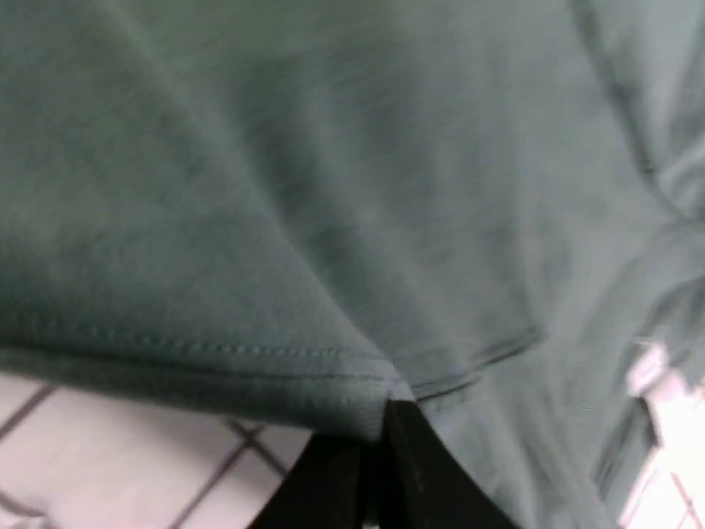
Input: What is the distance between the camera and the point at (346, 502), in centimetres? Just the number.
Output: 8.1
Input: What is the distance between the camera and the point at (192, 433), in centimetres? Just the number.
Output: 15.6
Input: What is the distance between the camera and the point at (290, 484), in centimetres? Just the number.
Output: 8.5
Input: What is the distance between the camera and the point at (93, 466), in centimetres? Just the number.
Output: 14.3
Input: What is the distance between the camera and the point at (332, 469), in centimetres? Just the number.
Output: 8.9
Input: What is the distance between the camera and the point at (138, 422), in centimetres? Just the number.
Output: 14.7
